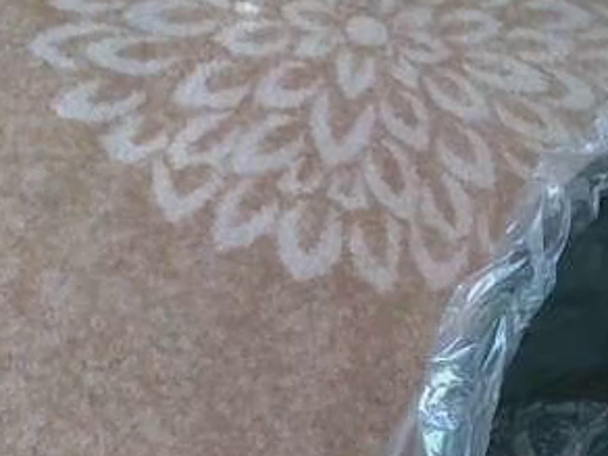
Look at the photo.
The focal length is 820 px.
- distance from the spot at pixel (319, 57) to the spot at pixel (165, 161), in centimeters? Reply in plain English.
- Straight-line distance, the spot at pixel (319, 57) to the spot at pixel (165, 161): 14.5 centimeters.
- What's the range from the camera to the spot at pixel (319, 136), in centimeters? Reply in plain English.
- The spot at pixel (319, 136) is at a depth of 55.6 centimeters.
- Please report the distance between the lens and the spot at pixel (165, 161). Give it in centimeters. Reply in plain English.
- The distance between the lens and the spot at pixel (165, 161) is 52.5 centimeters.
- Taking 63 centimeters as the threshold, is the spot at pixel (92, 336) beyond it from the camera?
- No.
